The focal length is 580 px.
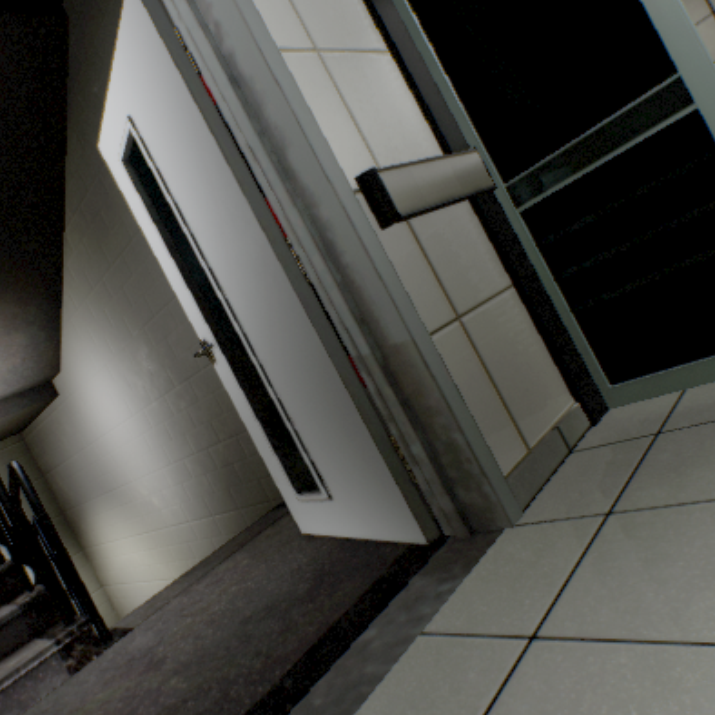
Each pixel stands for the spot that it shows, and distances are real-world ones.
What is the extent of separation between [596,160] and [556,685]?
175 centimetres

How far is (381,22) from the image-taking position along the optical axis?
7.46 ft

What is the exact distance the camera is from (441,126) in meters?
2.31

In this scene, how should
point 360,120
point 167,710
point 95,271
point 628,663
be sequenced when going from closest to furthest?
point 628,663
point 167,710
point 360,120
point 95,271

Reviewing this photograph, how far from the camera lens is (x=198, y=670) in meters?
1.76

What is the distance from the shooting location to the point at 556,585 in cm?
137

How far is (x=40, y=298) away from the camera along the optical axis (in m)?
4.48

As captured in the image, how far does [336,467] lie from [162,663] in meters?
0.94

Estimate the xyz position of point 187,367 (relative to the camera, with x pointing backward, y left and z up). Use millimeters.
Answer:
(-3900, 1196, -72)

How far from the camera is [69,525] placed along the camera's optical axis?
21.2 ft

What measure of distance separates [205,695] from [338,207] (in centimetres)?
147

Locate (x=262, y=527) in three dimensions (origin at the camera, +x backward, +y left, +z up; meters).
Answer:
(-3.26, 0.56, -0.98)

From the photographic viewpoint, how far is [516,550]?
5.32ft

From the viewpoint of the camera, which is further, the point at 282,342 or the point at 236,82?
the point at 282,342

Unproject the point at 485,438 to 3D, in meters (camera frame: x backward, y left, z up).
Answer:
(-1.87, -0.38, -0.25)

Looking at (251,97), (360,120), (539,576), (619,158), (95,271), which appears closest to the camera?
(539,576)

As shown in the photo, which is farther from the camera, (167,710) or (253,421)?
(253,421)

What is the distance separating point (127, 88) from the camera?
7.10ft

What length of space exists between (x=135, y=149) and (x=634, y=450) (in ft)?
7.22

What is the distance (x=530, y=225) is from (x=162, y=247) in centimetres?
155

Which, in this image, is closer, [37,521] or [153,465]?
[37,521]

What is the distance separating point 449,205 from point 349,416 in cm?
83

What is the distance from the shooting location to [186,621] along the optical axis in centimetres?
227
